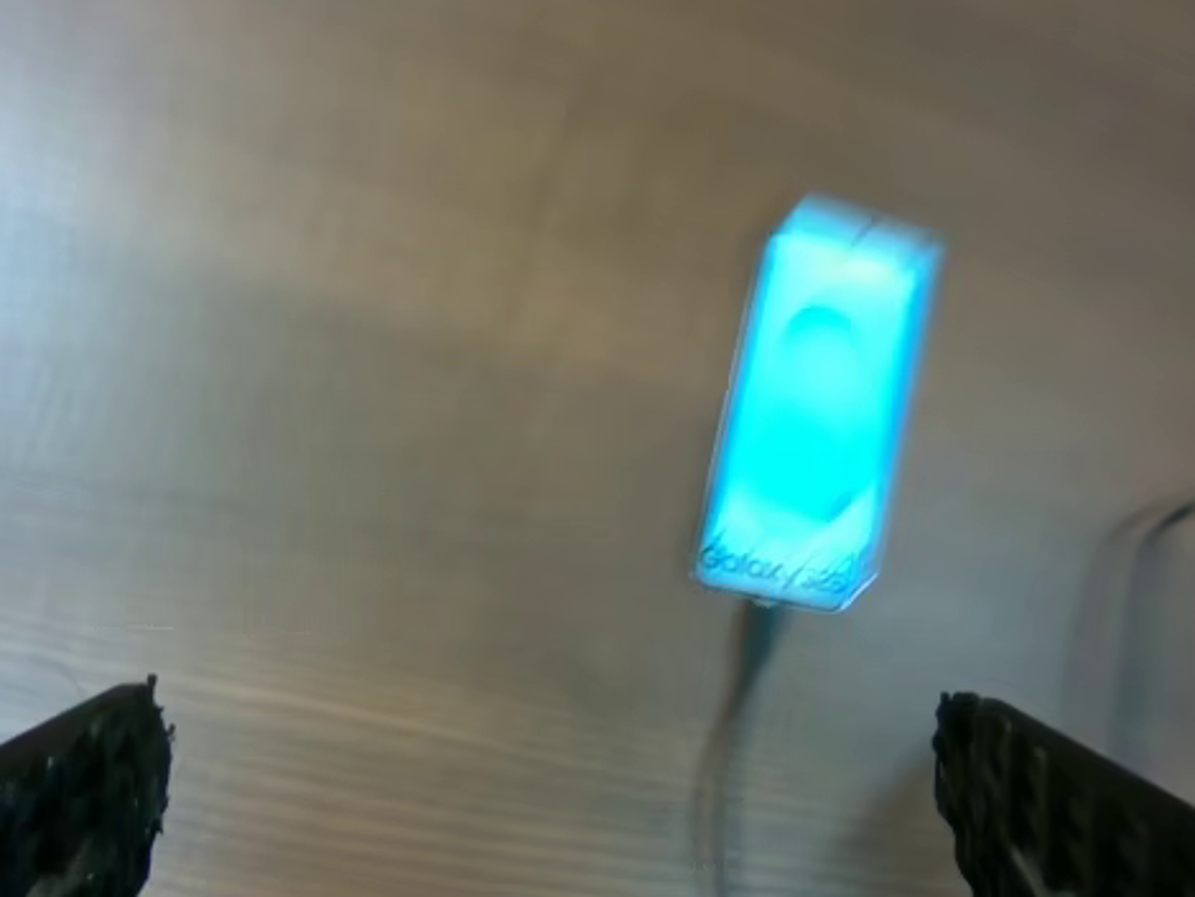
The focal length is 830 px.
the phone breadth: 72 millimeters.
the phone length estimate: 162 millimeters.
